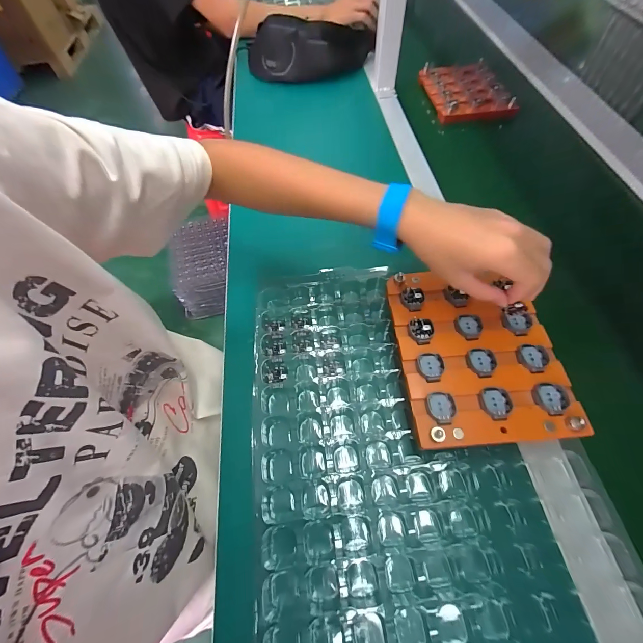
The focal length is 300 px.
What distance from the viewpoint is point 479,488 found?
0.959ft

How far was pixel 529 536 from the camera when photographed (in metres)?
0.26

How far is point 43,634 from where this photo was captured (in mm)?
184

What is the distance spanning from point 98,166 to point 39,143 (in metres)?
0.03

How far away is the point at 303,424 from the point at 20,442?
0.709 feet

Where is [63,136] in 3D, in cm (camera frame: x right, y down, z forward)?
(-16.1, -11.6, 18.9)

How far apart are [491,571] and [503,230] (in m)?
0.28

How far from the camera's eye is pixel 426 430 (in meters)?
0.28

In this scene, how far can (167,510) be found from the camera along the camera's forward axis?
0.28 metres

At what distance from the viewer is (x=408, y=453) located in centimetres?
31.1

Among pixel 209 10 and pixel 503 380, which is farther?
pixel 209 10

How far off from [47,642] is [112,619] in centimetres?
5.2

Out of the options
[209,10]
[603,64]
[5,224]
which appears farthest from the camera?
[603,64]

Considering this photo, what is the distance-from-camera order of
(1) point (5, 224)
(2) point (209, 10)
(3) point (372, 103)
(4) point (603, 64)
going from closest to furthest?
(1) point (5, 224), (3) point (372, 103), (2) point (209, 10), (4) point (603, 64)

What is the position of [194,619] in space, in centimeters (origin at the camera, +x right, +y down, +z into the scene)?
(-14.8, 34.7, 35.3)

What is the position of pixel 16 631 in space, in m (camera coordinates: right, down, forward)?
(-0.175, 0.178, 0.174)

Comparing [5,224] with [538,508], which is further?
[538,508]

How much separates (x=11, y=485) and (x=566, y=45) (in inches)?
77.74

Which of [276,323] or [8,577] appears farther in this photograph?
[276,323]

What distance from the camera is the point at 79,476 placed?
0.678 feet

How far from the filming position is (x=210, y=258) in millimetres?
1051

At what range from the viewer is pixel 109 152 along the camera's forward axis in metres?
0.21
